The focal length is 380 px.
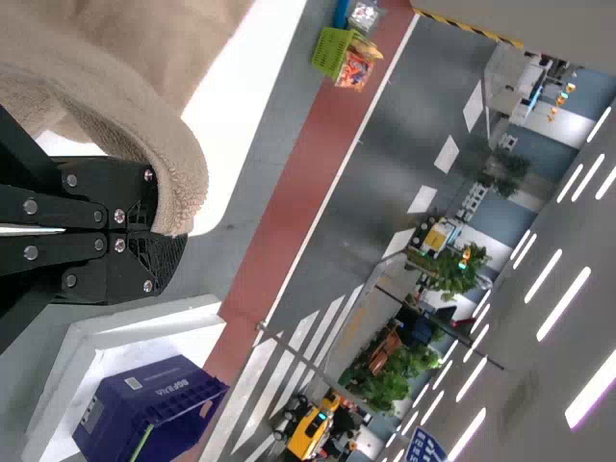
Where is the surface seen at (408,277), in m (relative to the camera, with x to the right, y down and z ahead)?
(2.489, 1.271, 9.822)

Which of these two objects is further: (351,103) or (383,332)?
(383,332)

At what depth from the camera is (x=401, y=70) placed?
3109 millimetres

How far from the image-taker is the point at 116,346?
154.6cm

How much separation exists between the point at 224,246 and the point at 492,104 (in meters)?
7.149

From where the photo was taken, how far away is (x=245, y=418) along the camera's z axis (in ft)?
15.368

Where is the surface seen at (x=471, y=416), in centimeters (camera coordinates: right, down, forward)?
(277.5, 329.0, 657.2)

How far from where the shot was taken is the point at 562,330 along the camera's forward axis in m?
5.031

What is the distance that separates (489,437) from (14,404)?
5.549 meters

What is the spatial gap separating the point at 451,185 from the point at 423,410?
22.536 feet

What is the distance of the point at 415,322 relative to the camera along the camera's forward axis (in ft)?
41.290

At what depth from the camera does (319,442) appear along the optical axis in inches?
257.29

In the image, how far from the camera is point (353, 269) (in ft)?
17.440

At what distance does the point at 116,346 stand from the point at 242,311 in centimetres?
141.2

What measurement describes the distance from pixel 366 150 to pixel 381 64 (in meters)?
0.810

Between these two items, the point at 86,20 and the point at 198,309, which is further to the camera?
the point at 198,309

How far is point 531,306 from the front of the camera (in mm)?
7146

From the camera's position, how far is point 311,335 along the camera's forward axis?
17.349 feet

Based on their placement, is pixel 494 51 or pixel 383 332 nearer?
pixel 494 51

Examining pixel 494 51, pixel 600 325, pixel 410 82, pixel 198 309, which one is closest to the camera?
pixel 198 309

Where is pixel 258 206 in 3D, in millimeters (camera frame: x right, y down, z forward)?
(-330, -137, 2327)

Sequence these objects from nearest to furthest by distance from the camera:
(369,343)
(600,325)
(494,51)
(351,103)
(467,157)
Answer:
(351,103), (600,325), (494,51), (467,157), (369,343)

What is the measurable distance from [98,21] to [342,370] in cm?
989.3
